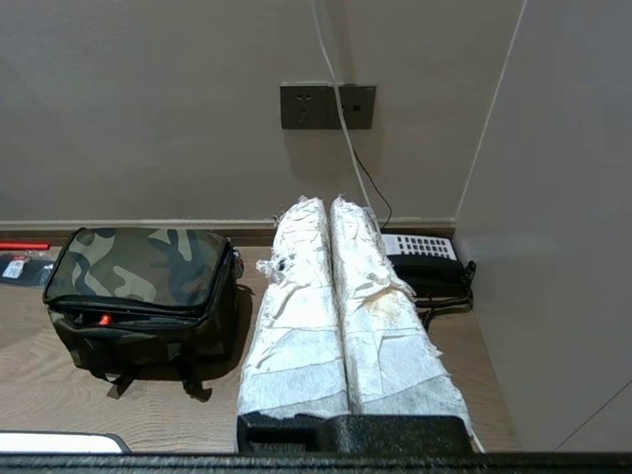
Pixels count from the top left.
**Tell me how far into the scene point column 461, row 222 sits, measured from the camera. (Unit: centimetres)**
98.1 cm

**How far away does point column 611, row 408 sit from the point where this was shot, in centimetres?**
51.4 cm

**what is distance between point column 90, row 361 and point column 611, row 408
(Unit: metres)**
0.803 m

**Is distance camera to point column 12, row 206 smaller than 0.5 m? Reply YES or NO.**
NO

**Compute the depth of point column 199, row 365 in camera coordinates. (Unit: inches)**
31.6 in

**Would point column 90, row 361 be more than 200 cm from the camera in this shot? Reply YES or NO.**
NO

